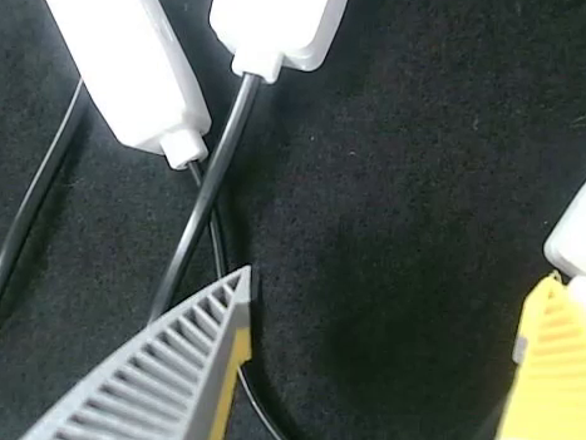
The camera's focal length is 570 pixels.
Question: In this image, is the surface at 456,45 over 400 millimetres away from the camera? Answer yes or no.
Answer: No

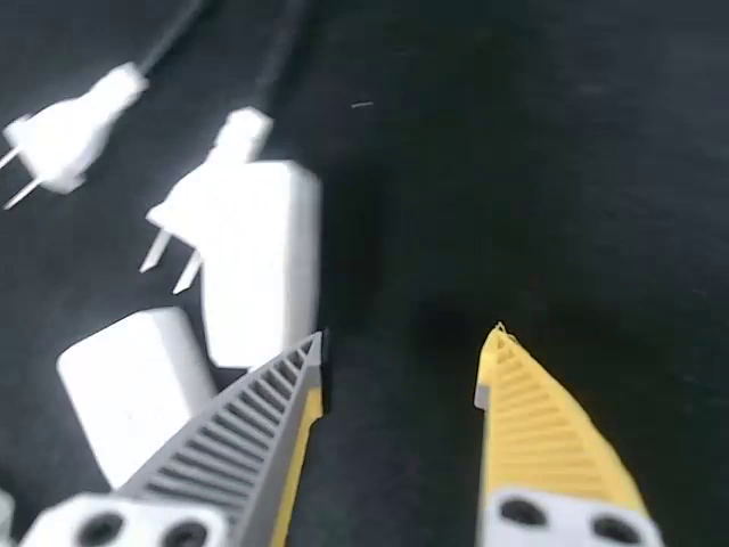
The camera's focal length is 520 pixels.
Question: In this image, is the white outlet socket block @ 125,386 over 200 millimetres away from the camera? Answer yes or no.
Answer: No

